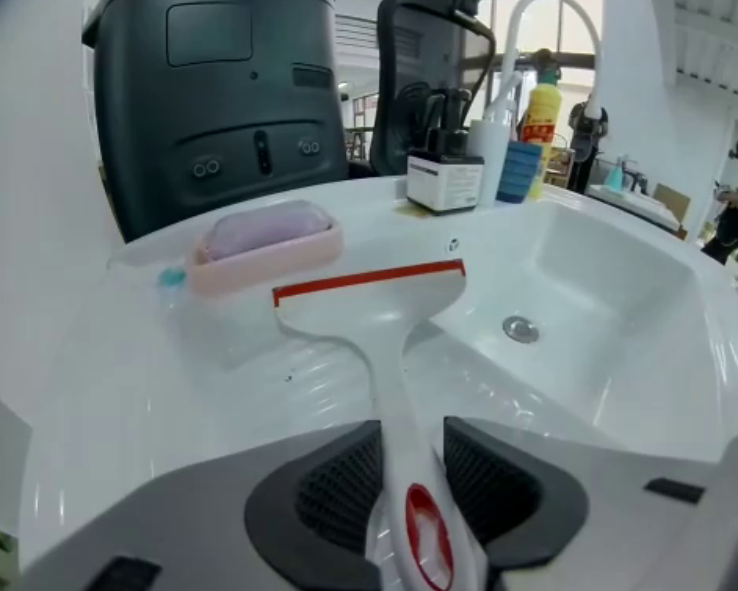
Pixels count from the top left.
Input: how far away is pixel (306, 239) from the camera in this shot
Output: 17.1 centimetres
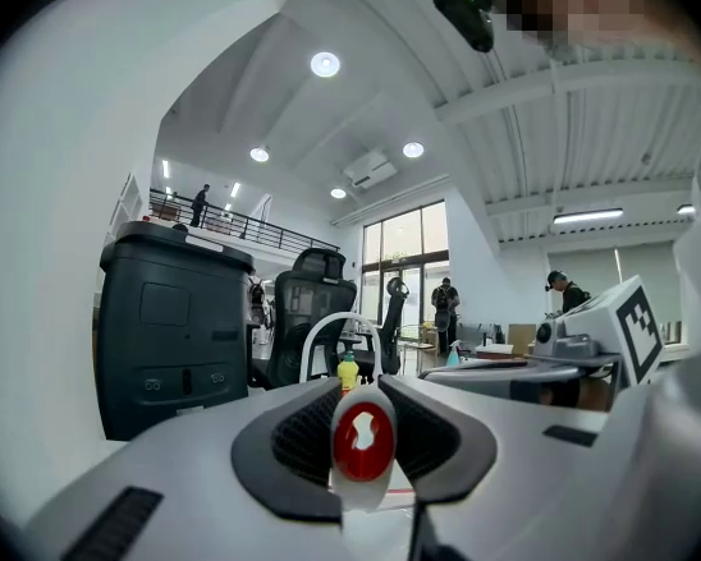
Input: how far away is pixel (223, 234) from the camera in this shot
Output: 481.7 centimetres
